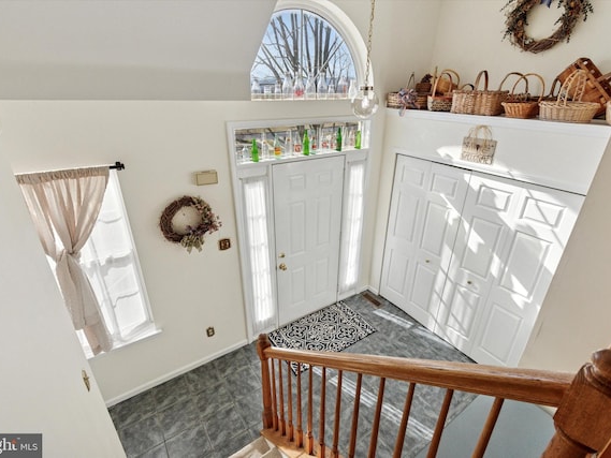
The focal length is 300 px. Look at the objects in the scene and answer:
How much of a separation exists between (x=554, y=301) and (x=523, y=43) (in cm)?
227

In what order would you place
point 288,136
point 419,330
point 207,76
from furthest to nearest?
point 419,330
point 288,136
point 207,76

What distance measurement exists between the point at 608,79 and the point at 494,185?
3.18ft

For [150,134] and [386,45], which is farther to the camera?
[386,45]

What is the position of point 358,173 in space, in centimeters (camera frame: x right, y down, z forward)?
(62, -65, 349)

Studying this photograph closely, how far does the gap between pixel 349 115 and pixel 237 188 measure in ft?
4.67

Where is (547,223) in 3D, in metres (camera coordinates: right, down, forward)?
(1.92, -0.04, 2.34)

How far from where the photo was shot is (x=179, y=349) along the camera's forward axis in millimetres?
2967

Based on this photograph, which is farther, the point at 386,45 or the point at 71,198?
the point at 386,45

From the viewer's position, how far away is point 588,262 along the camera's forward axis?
1.44m

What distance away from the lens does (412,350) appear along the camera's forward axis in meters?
3.32

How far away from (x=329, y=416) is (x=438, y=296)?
1.72 metres

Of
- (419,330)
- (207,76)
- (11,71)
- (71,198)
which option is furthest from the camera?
(419,330)

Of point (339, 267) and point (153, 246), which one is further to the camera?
point (339, 267)

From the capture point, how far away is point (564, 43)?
2.35 metres

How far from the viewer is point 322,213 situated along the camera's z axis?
11.2 feet

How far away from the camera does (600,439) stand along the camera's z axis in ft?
1.51

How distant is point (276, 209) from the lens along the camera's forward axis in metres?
3.06

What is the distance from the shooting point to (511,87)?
2.74 m

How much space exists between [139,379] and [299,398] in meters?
1.87

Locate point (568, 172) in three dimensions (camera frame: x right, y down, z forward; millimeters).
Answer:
(1908, -413, 2130)

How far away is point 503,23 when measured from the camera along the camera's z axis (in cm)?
266

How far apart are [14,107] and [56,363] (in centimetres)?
160
